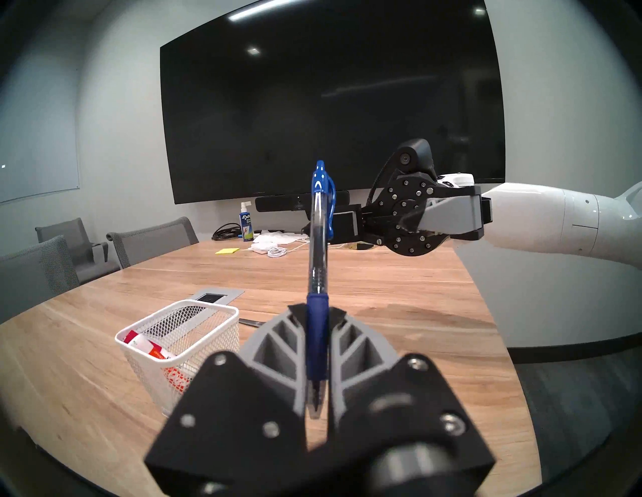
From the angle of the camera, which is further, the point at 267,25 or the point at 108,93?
the point at 108,93

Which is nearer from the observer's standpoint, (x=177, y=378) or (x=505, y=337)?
(x=177, y=378)

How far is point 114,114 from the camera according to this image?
1.490 meters

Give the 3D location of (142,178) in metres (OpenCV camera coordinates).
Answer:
(-1.228, -0.471, 1.543)

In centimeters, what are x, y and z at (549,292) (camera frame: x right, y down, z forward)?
(113.1, 22.8, 101.9)

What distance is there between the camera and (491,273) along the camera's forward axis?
3.553 ft

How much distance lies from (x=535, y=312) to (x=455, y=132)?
97.4 cm

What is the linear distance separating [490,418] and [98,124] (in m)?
2.636

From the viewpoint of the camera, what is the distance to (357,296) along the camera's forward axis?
1.660 ft

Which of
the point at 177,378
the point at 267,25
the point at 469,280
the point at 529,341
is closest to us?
the point at 177,378

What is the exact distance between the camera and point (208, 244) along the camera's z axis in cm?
118.2

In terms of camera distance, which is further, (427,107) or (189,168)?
(189,168)

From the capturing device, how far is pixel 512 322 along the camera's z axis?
3.634 feet

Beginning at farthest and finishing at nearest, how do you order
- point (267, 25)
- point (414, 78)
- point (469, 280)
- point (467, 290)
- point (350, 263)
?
1. point (267, 25)
2. point (414, 78)
3. point (350, 263)
4. point (469, 280)
5. point (467, 290)

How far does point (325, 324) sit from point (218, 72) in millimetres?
1434

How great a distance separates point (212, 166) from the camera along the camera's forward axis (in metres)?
1.233

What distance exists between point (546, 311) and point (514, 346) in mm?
249

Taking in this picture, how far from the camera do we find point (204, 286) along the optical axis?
24.50 inches

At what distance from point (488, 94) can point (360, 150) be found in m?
0.535

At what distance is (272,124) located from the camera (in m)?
1.090

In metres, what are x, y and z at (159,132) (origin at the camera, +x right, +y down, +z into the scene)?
(-1.019, -0.730, 1.405)

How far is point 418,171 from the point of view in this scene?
0.242 metres

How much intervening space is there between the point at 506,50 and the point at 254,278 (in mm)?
1336
